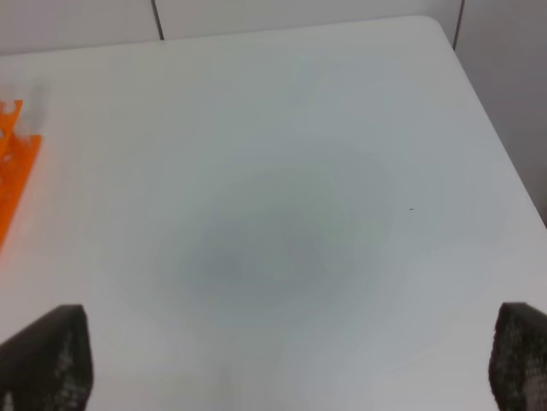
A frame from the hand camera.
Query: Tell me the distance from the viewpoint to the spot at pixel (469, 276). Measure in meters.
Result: 0.405
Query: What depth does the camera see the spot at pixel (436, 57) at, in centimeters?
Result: 60.4
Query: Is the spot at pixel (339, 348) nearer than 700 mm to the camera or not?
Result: yes
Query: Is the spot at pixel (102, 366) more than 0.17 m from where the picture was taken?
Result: yes
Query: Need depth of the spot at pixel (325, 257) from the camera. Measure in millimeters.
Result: 426
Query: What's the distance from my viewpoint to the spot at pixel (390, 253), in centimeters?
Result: 42.5
